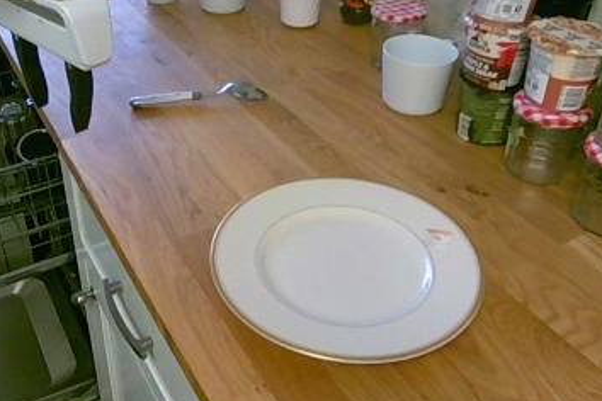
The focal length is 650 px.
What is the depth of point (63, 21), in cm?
65.7
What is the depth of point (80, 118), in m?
0.737
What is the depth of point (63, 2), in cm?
62.7
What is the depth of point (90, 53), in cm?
65.2
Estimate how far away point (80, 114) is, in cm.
73.4
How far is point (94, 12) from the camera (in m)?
0.643
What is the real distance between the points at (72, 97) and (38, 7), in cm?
10.2
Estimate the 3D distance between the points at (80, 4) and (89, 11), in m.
0.010
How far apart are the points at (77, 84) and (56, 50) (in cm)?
4.2
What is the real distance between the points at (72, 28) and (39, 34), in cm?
8.3
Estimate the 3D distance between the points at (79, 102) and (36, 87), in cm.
9.5
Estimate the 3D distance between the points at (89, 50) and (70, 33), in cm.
2.6
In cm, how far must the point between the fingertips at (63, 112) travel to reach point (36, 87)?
4.7
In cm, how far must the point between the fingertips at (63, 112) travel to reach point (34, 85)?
4.9
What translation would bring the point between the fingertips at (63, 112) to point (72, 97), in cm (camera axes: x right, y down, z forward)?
2.5, -1.4, -5.9
